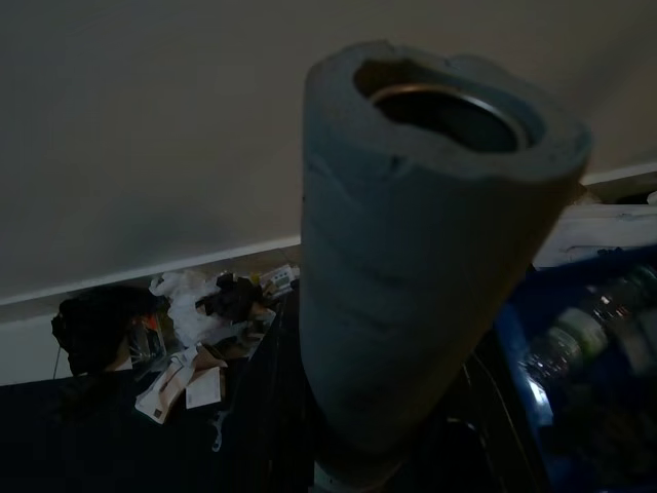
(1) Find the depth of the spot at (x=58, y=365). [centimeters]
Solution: It's about 80.2 centimeters away.
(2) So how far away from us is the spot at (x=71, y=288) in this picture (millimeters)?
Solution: Maybe 775 millimeters.
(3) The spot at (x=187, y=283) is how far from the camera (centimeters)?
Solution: Close to 73.4 centimeters.
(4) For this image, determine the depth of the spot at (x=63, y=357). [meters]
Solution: I'd say 0.808 meters.
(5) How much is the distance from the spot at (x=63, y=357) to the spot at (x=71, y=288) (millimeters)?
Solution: Roughly 148 millimeters.
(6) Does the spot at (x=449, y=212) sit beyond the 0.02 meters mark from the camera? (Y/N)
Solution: Y
